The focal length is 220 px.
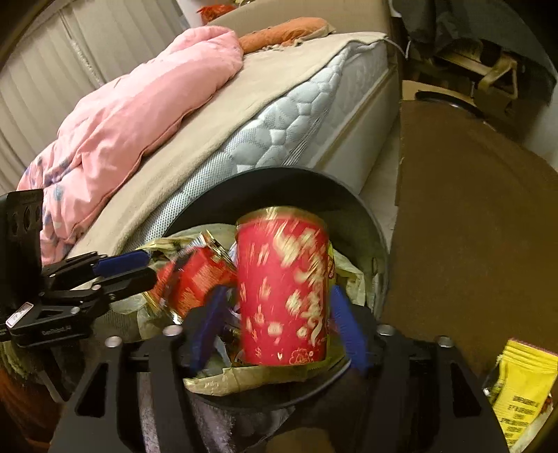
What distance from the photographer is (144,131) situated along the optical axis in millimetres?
267

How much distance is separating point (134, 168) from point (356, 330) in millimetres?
366

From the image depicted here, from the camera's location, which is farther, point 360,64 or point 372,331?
point 360,64

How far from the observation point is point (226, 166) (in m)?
0.249

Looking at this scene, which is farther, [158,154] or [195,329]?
[158,154]

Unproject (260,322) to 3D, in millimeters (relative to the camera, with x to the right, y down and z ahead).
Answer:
(-10, 45, 102)

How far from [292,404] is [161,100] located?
0.423 m

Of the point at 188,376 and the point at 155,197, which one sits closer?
the point at 188,376

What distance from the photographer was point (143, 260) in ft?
0.547

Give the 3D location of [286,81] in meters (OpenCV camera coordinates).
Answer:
(0.013, -0.269, 0.312)

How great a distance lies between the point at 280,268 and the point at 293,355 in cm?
4.6

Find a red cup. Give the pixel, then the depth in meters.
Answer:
(284,289), 0.108 meters

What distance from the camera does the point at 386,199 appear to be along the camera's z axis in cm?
74.3

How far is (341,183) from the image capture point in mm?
170

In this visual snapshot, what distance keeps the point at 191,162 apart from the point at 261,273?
184 mm

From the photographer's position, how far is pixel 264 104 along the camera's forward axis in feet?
0.905

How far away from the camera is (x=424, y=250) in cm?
10.5

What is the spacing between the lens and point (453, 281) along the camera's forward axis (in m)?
0.090
